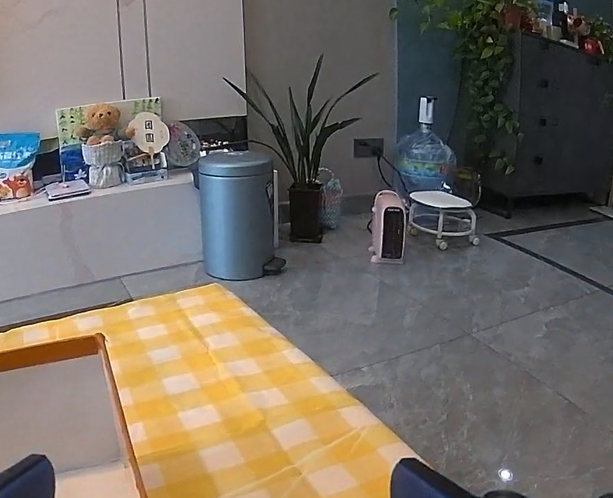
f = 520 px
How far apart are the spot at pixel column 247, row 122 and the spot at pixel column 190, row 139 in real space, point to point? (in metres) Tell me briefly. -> Just about 0.27 meters.
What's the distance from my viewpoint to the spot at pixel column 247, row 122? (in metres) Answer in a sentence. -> The camera is 2.06 meters from the spot at pixel column 247, row 122.
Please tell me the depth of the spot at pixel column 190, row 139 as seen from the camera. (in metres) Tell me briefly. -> 1.90 meters from the camera.
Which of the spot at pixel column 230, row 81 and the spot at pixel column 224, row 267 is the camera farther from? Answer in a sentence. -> The spot at pixel column 230, row 81 sits farther back.
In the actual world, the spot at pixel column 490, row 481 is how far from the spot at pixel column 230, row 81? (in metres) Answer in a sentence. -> It comes to 1.67 meters.
